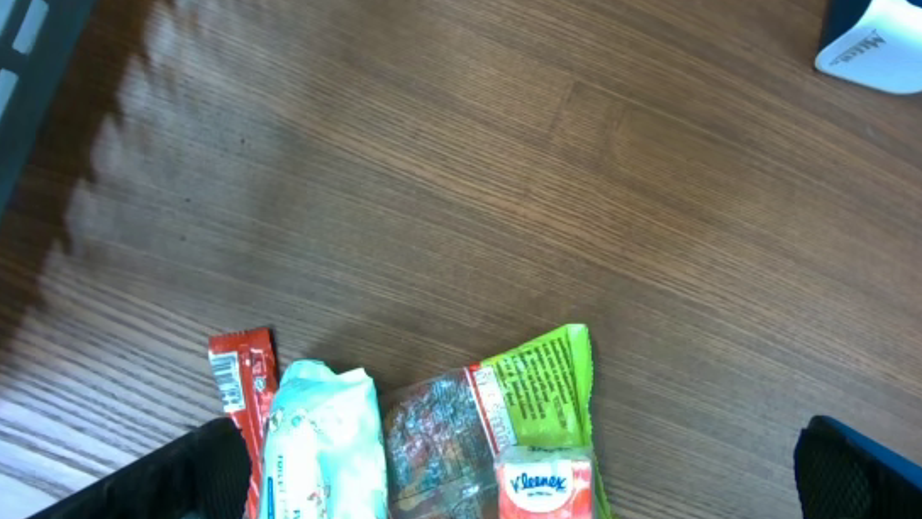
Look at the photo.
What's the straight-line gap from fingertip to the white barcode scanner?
373 mm

